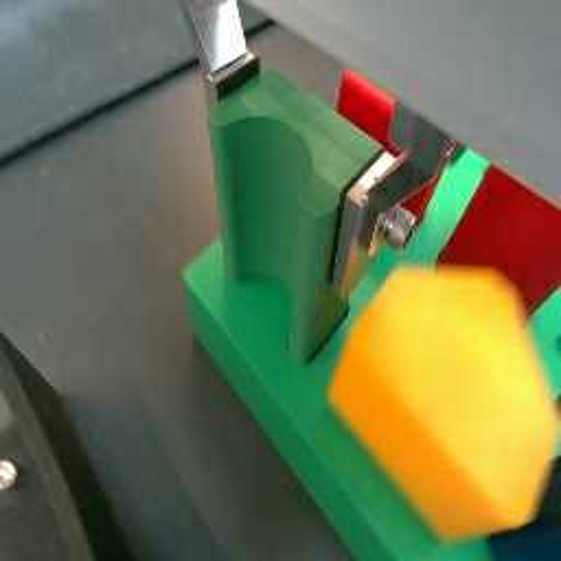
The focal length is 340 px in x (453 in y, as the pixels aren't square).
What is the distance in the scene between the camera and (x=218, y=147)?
0.136 metres

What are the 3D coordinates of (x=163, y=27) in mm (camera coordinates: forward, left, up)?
(336, 110, 188)

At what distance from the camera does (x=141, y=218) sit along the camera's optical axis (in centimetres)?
26.4

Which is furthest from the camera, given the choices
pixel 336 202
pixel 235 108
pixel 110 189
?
pixel 110 189

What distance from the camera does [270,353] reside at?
0.168 metres

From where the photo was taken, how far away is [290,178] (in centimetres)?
13.9

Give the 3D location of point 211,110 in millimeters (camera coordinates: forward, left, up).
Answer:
(134, 25, 50)

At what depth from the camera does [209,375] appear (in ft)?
0.699

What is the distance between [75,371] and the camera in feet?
0.686

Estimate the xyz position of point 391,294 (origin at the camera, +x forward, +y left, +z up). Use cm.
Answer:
(12.5, -4.3, -0.4)

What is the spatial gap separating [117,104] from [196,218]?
5.34 inches

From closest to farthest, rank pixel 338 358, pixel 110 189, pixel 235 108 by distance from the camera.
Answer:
pixel 235 108
pixel 338 358
pixel 110 189

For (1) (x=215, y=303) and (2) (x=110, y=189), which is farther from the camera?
(2) (x=110, y=189)

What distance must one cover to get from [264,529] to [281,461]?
0.028 m

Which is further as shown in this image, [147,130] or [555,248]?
[147,130]

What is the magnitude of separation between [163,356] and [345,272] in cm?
13.9

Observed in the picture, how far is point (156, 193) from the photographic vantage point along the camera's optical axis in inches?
10.85

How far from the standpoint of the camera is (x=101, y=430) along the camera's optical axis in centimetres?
19.5

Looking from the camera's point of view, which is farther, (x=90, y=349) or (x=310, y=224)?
(x=90, y=349)

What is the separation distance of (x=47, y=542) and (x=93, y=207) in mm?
174

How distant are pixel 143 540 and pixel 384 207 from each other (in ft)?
0.553

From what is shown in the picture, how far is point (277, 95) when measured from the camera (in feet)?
0.448
